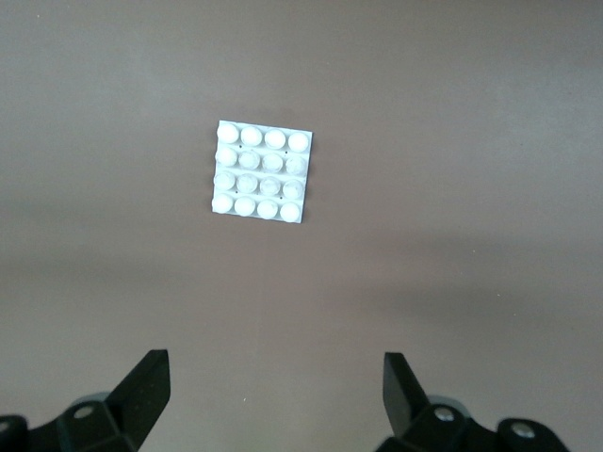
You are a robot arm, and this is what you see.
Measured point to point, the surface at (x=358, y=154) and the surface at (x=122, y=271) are 15.4 in apart.
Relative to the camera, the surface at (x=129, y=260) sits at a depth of 21.5 in.
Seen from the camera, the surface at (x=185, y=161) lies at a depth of 20.3 in.
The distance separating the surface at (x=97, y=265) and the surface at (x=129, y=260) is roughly 2.0 in.
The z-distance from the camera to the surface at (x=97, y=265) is 21.7 in.
